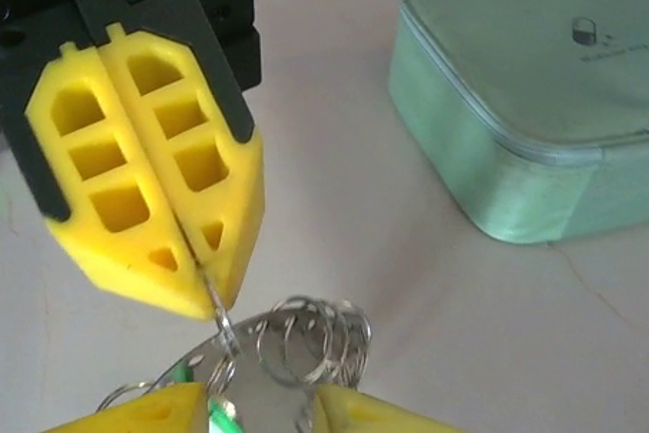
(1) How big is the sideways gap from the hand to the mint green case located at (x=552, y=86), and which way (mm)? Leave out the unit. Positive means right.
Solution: 196
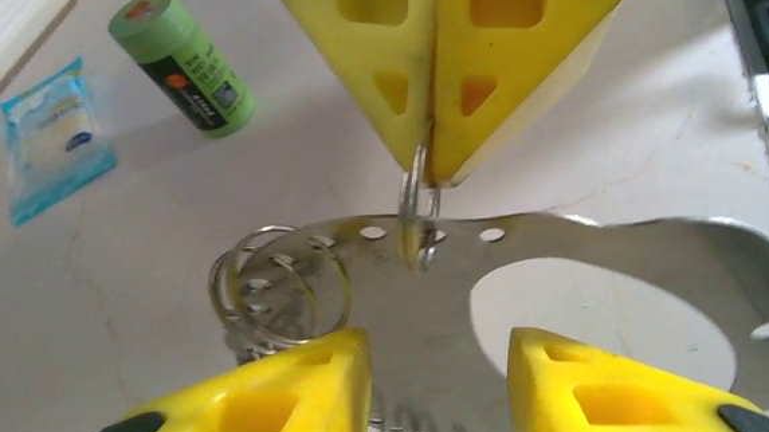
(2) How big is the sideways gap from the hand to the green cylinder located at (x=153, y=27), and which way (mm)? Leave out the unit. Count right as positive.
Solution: -184
